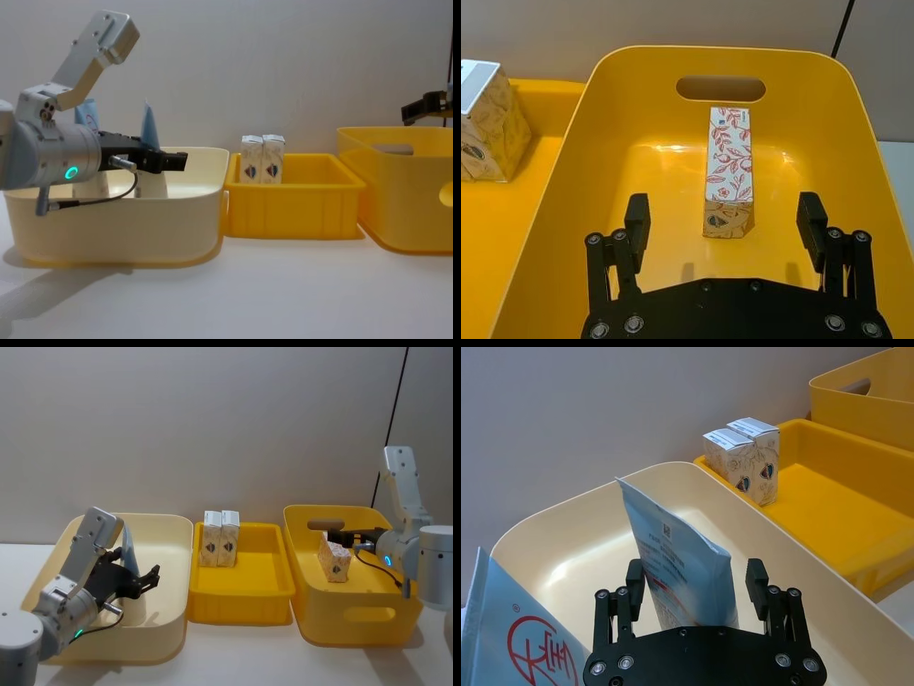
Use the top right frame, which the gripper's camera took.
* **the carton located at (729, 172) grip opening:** 4 centimeters.
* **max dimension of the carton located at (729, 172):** 11 centimeters.
